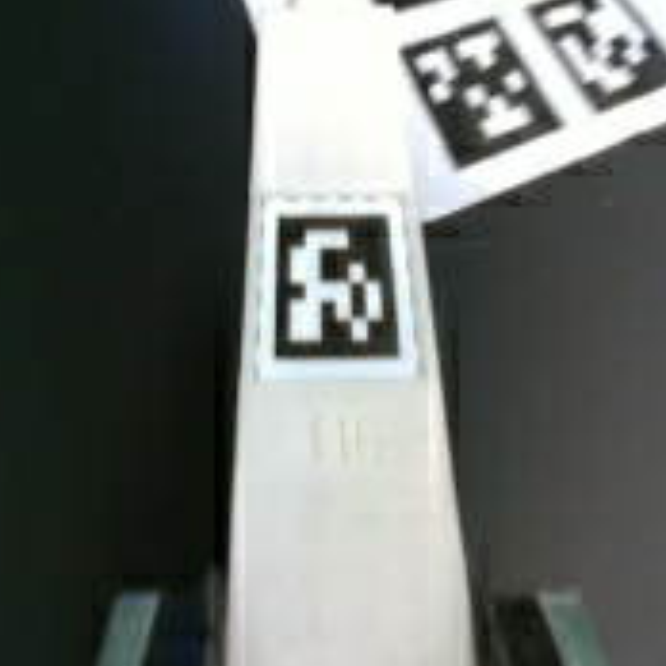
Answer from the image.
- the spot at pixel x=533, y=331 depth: 18.8 centimeters.
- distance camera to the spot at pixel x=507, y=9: 26.5 centimeters.
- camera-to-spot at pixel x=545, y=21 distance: 26.3 centimeters.
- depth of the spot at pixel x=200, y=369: 17.4 centimeters.
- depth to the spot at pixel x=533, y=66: 24.7 centimeters.
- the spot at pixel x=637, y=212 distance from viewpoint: 21.4 centimeters.
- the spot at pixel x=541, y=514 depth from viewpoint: 16.2 centimeters.
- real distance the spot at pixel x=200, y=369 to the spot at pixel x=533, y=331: 10.1 centimeters.
